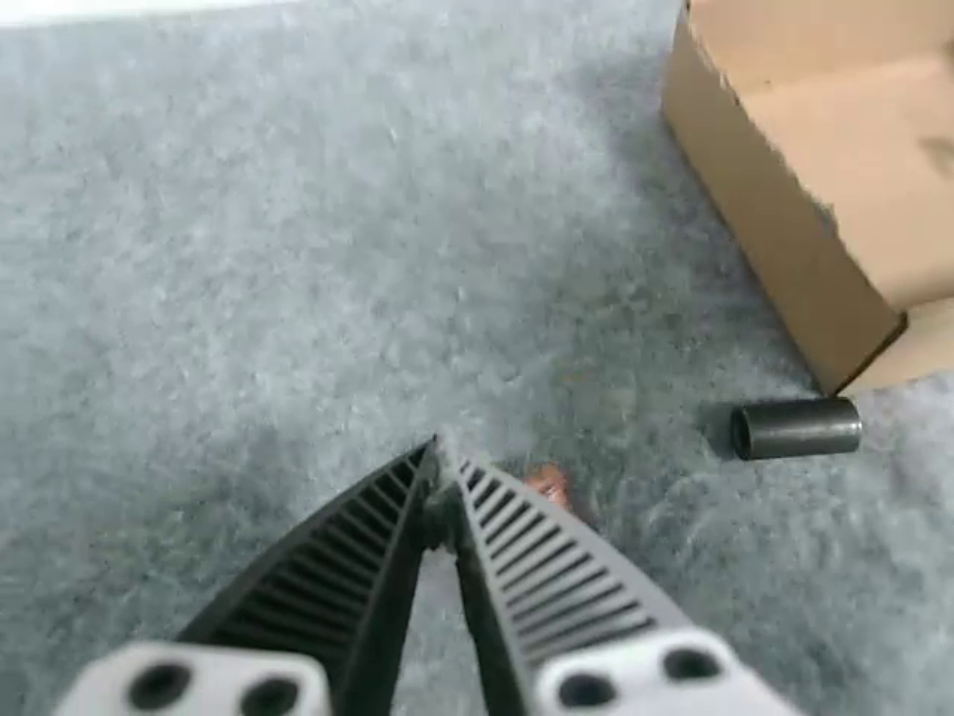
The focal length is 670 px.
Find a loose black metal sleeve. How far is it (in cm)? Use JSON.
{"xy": [799, 428], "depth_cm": 20.5}
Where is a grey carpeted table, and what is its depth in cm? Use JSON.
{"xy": [222, 300], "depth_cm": 25.5}
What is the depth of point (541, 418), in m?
0.225
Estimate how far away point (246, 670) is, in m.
0.076
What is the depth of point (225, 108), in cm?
30.8
